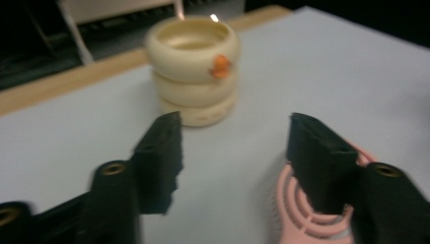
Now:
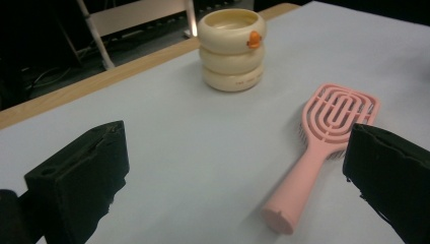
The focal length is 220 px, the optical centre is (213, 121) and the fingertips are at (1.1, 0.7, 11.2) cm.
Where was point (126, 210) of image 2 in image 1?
out of view
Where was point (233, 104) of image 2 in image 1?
[192, 145]
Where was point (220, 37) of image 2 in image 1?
[173, 61]
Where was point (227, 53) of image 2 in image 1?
[185, 81]
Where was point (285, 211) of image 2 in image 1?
out of view
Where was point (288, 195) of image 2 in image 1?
out of view
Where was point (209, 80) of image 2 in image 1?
[164, 110]
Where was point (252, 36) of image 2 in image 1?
[217, 62]
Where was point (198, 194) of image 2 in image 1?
out of view
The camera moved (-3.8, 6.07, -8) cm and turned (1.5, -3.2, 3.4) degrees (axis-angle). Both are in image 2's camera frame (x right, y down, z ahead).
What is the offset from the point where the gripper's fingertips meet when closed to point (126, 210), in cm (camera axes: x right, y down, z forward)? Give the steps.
Match in image 1: out of view, so can't triangulate
Estimated depth ~ 22.4 cm
Right of the camera = (x - centre x) * depth / focal length = (126 - 213) * 22.4 / 220 = -8.9 cm
Down from the camera = (y - centre y) * depth / focal length = (210 - 121) * 22.4 / 220 = 9.1 cm
From the fingertips = (right, down, depth) - fingertips = (-8.9, 9.1, 22.4) - (1.1, 0.7, 11.2) = (-10.0, 8.4, 11.2) cm
Would the fingertips close on that exact spot? no
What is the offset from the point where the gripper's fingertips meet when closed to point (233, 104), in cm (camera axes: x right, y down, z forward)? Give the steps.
Match in image 1: (192, 145)
Lens distortion: small
Without the rotation = (192, 145) rotated by (-1.5, 3.2, -3.4) degrees = (206, 152)
Parallax in y = 152 - 104 = 48 px
Pixels from centre = 152 - 121 = 31 px
Depth = (focal length * move down - pixels from centre * move ahead) / parallax = (220 * 6.07 - 31 * (-8)) / 48 = (1335.4 - (-248)) / 48 = 1583.4 / 48 = 33.0 cm
Right of the camera = (x - centre x) * depth / focal length = (233 - 213) * 33.0 / 220 = 3.0 cm
Down from the camera = (y - centre y) * depth / focal length = (104 - 121) * 33.0 / 220 = -2.5 cm
From the fingertips = (right, down, depth) - fingertips = (3.0, -2.5, 33.0) - (1.1, 0.7, 11.2) = (1.9, -3.2, 21.8) cm
Would the fingertips close on that exact spot? no
